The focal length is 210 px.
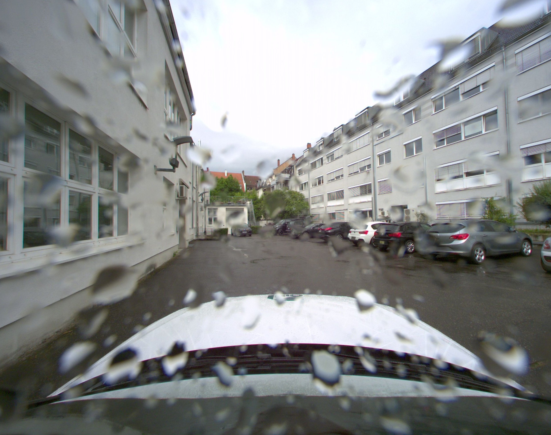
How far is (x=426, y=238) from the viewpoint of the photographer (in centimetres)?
807

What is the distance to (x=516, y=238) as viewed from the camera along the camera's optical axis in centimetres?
767

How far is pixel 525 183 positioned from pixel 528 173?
0.66 metres

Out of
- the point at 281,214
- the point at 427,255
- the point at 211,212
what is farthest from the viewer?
the point at 281,214

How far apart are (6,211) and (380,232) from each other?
1111cm

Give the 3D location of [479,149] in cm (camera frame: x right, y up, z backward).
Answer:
(1476, 486, -1502)

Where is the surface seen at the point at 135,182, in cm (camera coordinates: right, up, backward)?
(-384, 94, -600)

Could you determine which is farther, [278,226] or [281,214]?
[281,214]

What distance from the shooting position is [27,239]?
112 inches

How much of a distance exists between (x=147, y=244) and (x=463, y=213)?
20.7 m

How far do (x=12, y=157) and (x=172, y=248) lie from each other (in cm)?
693

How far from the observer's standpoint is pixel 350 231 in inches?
517

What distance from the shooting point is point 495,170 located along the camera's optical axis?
16.8 meters

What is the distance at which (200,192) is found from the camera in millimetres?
24269

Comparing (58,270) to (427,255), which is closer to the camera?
(58,270)

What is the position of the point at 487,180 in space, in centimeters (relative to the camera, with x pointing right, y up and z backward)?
(1505, 262, -1472)

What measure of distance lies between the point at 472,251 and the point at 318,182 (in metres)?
30.7

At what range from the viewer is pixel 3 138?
261 centimetres

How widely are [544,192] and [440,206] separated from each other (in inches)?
343

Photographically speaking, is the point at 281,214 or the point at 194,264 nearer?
the point at 194,264

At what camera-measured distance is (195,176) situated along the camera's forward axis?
2041 cm

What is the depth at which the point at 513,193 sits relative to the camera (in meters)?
13.4

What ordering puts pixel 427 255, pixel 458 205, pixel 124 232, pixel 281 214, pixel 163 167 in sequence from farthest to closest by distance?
pixel 281 214 → pixel 458 205 → pixel 427 255 → pixel 163 167 → pixel 124 232
